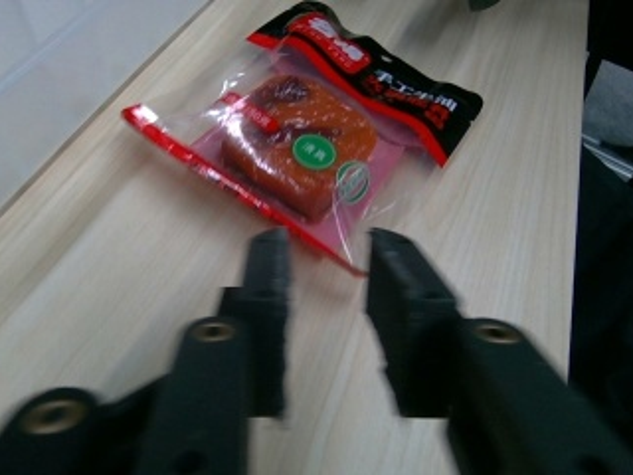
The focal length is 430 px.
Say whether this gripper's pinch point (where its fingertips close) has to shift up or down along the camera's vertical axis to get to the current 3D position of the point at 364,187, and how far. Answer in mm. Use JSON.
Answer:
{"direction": "up", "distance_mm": 28}

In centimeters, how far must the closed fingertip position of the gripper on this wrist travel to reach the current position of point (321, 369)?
5.2

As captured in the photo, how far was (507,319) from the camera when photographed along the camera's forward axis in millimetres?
178

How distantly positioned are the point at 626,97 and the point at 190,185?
1.807 m

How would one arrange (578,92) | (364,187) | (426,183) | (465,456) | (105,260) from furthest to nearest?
1. (578,92)
2. (426,183)
3. (364,187)
4. (105,260)
5. (465,456)

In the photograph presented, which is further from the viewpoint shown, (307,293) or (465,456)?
(307,293)

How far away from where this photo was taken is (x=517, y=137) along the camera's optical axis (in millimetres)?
238

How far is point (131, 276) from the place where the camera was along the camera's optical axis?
0.487 ft

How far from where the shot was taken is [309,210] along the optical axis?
0.520ft

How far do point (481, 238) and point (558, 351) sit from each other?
54 mm

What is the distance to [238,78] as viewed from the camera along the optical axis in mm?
210

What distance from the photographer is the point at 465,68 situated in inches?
10.21

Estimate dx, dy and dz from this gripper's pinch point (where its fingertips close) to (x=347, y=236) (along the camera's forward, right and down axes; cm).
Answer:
(5.1, 0.9, -0.8)

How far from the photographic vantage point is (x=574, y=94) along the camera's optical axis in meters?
0.272

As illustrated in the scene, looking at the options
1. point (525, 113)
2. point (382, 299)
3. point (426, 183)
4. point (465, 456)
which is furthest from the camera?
point (525, 113)

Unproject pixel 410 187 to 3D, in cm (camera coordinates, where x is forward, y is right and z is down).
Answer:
(20.1, 4.3, -2.3)

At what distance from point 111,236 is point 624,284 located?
0.292 meters

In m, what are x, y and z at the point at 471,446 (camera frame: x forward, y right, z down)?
(0.068, 0.024, 0.033)

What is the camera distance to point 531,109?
253mm

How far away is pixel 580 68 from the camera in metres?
0.289

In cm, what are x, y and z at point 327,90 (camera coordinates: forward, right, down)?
(19.4, 0.5, -6.6)

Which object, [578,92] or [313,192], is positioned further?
[578,92]

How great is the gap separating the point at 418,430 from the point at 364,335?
1.41 inches

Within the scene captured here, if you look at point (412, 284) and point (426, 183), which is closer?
point (412, 284)

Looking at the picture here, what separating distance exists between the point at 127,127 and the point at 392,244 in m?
0.135

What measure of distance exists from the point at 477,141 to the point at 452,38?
0.086 meters

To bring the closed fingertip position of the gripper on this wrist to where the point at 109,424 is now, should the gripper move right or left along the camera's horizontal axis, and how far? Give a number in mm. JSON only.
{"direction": "left", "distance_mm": 32}
